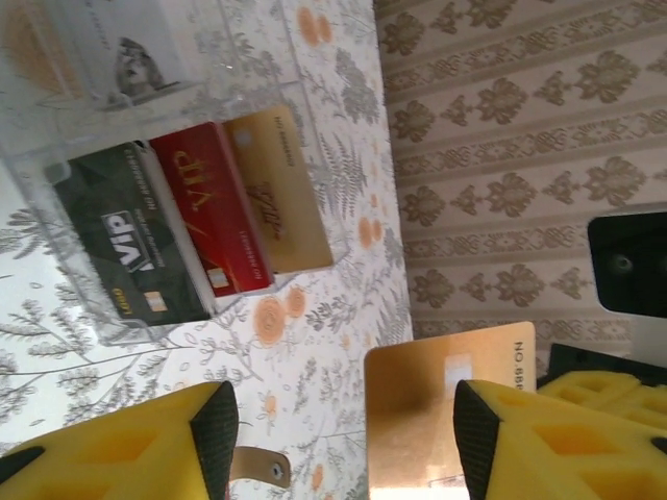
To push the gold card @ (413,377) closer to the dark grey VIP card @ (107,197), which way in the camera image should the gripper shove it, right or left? left
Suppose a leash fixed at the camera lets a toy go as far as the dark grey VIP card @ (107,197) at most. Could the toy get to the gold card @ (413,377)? yes
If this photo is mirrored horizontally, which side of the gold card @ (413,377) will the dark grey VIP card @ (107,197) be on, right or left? right
